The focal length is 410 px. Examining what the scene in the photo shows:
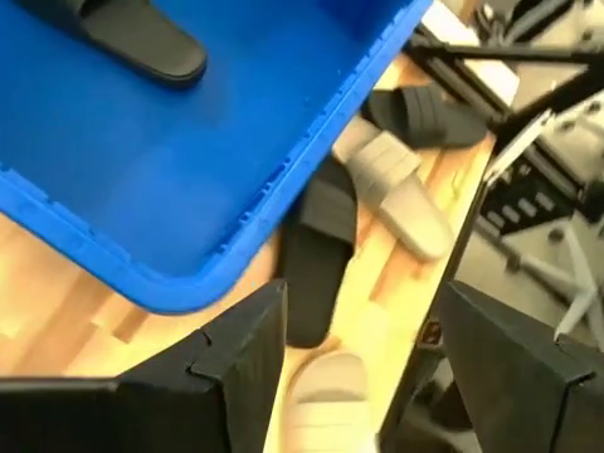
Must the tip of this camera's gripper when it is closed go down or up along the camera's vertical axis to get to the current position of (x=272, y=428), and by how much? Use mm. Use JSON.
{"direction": "down", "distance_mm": 212}

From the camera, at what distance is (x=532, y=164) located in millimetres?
750

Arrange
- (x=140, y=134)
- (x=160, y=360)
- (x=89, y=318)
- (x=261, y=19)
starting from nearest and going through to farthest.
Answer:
1. (x=160, y=360)
2. (x=89, y=318)
3. (x=140, y=134)
4. (x=261, y=19)

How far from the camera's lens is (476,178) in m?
0.698

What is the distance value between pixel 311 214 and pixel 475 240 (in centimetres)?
147.4

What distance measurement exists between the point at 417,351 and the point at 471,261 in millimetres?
1303

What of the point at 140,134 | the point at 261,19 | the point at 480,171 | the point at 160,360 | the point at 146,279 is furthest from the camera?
the point at 480,171

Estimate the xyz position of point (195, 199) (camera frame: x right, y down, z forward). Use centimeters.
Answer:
(-12.6, -3.2, 50.1)

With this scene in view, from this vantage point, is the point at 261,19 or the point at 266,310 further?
the point at 261,19

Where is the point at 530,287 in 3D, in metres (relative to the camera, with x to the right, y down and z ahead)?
(1.064, 0.284, 1.806)

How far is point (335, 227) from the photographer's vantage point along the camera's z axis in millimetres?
499

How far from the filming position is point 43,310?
41.9 centimetres

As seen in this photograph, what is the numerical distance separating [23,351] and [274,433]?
0.269 m

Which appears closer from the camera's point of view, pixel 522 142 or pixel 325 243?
pixel 325 243

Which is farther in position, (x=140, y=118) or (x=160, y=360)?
(x=140, y=118)

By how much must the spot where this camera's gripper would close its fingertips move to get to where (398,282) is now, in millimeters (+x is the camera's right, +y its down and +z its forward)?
(121, 61, 472)

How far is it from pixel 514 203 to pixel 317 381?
0.602 metres

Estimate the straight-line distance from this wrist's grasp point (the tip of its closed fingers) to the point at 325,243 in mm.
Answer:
416

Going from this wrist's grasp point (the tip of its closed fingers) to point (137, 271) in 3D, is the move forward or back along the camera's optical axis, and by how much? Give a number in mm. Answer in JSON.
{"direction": "forward", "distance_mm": 166}

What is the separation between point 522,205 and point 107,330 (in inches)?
30.94

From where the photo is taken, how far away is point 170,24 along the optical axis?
20.27 inches

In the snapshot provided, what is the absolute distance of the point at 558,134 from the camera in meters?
2.222

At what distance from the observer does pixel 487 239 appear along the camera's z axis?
5.848 feet

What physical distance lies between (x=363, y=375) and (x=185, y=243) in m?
0.271

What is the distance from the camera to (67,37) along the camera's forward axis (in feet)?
1.616

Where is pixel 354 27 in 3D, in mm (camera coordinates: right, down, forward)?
(84, -319, 648)

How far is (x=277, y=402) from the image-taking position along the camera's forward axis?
1.570 ft
